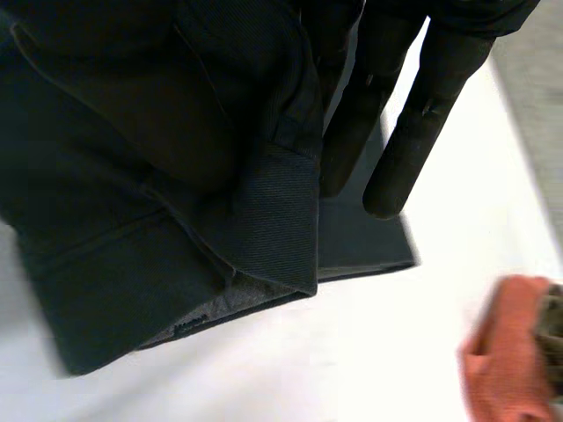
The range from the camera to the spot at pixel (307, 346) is 0.214 metres.
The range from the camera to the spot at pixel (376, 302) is 0.262 metres.
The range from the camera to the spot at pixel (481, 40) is 0.099 metres.
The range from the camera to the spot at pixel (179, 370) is 0.165 metres.
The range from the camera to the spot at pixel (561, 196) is 0.578 metres.
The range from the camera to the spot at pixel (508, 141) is 0.557 metres.
